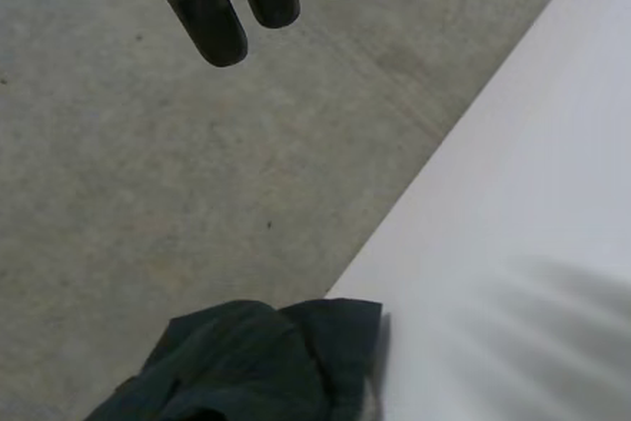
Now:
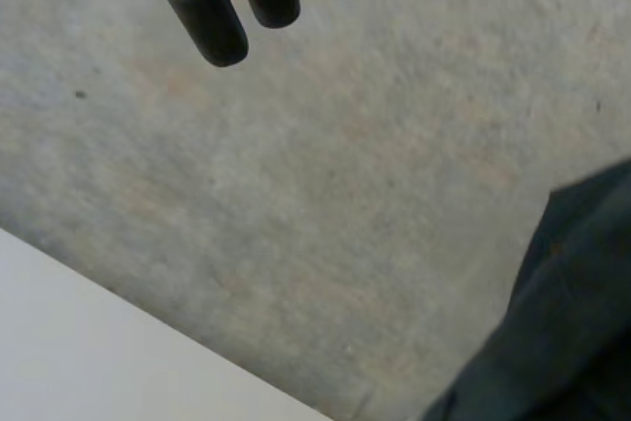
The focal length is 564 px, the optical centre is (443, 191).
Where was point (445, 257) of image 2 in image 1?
[114, 346]
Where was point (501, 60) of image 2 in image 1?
[183, 182]
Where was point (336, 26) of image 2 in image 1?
[22, 141]
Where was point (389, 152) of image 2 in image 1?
[66, 254]
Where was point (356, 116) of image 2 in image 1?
[35, 222]
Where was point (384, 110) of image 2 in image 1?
[64, 218]
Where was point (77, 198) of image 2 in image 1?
out of view
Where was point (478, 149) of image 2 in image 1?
[154, 255]
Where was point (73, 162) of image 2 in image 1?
out of view
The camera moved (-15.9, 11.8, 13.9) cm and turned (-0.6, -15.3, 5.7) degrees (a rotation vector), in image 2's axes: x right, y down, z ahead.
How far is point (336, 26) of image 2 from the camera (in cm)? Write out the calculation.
In image 1: (22, 141)
Lens distortion: small
Without the rotation = (22, 141) rotated by (0.6, 15.3, -5.7) degrees = (219, 172)
Shift in y = 172 − 26 = 146 px
Pixels from centre = 172 − 191 = -19 px
Depth = (focal length × move down − pixels from centre × move ahead) / shift = (564 × 11.8 − (-19) × 13.9) / 146 = (6655.2 − (-264.1)) / 146 = 6919.3 / 146 = 47.4 cm
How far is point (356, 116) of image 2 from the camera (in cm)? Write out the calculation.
In image 1: (35, 222)
Lens distortion: small
Without the rotation = (35, 222) rotated by (0.6, 15.3, -5.7) degrees = (235, 240)
Shift in y = 240 − 116 = 124 px
Pixels from centre = 240 − 191 = 49 px
Depth = (focal length × move down − pixels from centre × move ahead) / shift = (564 × 11.8 − 49 × 13.9) / 124 = (6655.2 − 681.1) / 124 = 5974.1 / 124 = 48.2 cm
